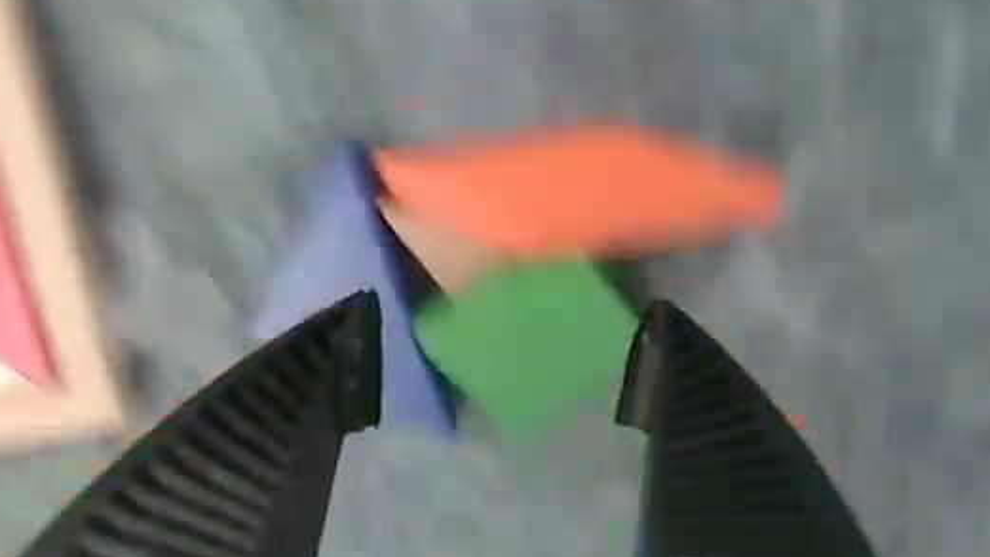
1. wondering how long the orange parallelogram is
About 72 millimetres.
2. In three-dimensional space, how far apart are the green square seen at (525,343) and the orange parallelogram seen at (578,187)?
Approximately 32 millimetres.
